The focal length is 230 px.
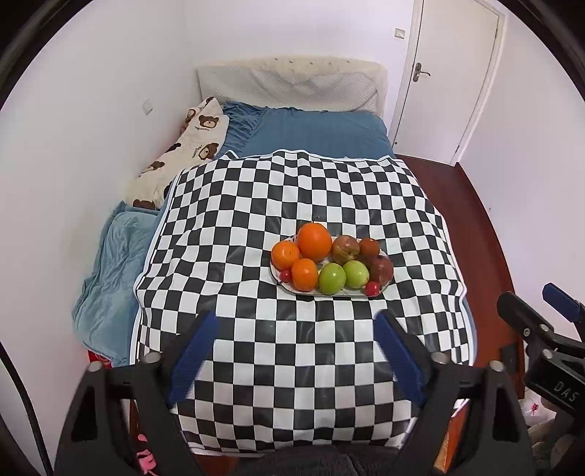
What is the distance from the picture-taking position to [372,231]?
1.861 ft

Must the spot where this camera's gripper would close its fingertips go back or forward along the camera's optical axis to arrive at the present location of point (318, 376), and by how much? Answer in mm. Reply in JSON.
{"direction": "forward", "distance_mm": 244}

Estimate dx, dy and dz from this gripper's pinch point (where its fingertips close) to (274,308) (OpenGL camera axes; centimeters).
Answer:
(-3.8, -8.3, -29.7)

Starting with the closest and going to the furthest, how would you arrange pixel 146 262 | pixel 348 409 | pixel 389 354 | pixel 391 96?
1. pixel 389 354
2. pixel 348 409
3. pixel 146 262
4. pixel 391 96

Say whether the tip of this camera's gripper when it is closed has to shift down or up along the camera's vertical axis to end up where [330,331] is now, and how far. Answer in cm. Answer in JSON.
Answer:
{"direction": "down", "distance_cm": 12.8}

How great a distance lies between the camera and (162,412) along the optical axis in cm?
4.8

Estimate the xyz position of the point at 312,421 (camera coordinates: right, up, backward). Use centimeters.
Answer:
(3.4, -32.5, -32.6)

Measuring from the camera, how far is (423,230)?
54.1 centimetres

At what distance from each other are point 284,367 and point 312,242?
0.261 meters

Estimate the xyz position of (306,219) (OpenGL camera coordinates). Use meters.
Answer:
(0.032, 0.072, -0.557)

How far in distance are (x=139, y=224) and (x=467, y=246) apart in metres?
2.214

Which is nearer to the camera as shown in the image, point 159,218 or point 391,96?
point 159,218

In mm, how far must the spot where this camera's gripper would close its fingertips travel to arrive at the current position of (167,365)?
80

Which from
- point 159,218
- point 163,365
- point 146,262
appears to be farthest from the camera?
point 159,218

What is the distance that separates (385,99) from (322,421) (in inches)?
81.39

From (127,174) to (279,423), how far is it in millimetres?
1346

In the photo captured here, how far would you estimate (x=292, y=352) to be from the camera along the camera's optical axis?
0.397 meters

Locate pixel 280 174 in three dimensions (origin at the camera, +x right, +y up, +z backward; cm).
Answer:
(-3.6, 19.8, -58.0)

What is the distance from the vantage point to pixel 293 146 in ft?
4.363

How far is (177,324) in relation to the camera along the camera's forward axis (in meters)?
0.382

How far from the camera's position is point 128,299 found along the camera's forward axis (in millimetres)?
725

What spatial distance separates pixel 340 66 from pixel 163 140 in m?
1.443

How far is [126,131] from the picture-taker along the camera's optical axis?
2.861ft

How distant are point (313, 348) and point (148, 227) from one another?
0.891 metres

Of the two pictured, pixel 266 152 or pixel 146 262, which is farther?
pixel 266 152

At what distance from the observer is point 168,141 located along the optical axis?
1290 mm

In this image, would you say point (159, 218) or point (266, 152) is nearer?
point (159, 218)
